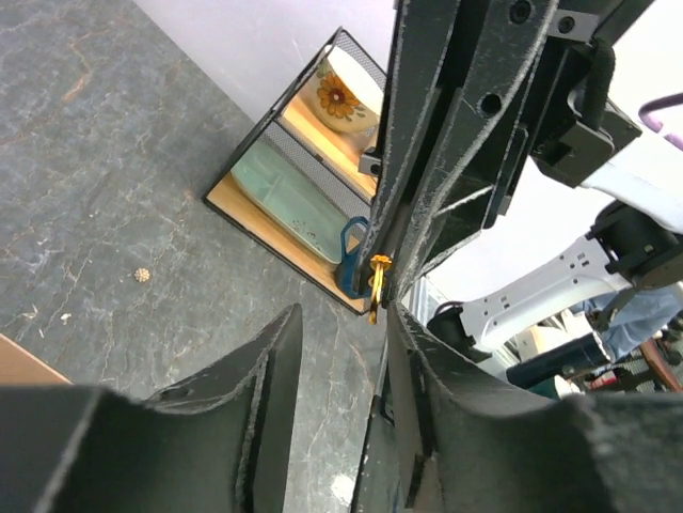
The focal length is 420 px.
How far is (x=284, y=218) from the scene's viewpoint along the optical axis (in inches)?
24.09

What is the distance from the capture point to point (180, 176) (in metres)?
0.548

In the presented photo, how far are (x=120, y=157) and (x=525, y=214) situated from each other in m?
0.688

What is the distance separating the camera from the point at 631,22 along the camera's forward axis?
0.235m

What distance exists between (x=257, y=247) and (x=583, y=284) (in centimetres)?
41.2

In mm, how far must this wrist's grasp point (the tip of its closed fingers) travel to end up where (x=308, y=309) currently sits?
448

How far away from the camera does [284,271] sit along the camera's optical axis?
0.594 metres

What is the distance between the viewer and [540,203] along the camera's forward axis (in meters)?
0.785

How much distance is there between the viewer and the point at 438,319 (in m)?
0.599

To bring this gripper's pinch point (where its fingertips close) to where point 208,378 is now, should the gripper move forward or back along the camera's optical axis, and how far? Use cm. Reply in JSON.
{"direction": "back", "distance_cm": 6.8}

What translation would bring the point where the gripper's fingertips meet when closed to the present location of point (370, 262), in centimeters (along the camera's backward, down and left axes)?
(0.3, -1.7, -1.0)

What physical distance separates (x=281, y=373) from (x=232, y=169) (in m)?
0.513

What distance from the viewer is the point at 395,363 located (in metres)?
0.116

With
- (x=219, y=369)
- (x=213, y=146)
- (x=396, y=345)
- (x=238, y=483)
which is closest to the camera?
(x=238, y=483)

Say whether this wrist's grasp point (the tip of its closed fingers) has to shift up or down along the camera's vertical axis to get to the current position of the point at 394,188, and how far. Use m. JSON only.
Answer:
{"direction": "up", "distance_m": 0.044}

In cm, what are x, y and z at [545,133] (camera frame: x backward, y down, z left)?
(-26.3, -7.9, -12.5)

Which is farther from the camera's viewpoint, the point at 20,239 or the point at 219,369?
the point at 20,239

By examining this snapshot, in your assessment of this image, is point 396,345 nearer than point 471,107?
Yes

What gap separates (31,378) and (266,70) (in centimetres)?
63.1

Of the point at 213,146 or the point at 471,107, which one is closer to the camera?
the point at 471,107

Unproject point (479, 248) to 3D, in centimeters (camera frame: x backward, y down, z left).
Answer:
(-86.4, -2.0, -27.2)

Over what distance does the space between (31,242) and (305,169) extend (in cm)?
38.7

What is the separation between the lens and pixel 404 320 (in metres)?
0.120

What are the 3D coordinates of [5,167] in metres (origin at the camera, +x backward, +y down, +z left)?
(-0.390, -0.085, 0.322)

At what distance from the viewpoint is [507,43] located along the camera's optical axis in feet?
0.477

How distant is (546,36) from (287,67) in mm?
655

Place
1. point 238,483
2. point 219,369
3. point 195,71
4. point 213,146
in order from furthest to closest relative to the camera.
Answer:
point 195,71 > point 213,146 > point 219,369 > point 238,483
